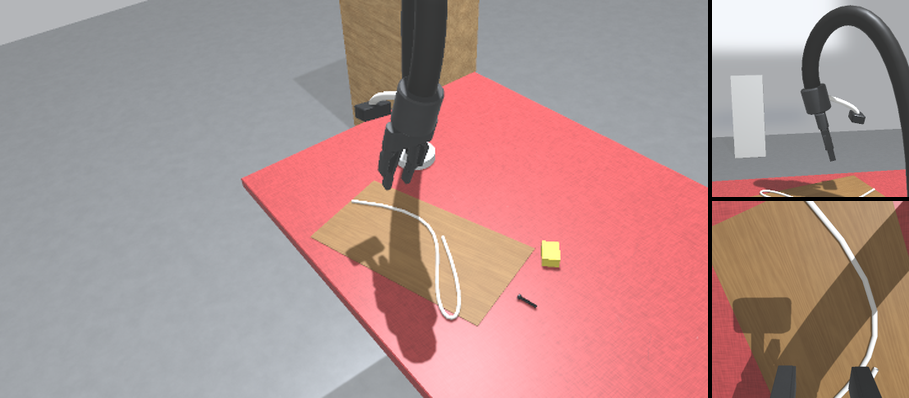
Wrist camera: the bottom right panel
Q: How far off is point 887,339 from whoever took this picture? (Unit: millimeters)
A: ~234mm.
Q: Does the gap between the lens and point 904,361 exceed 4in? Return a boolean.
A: True
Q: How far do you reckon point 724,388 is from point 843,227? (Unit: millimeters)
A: ~256mm.
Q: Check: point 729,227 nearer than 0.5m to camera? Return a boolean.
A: True
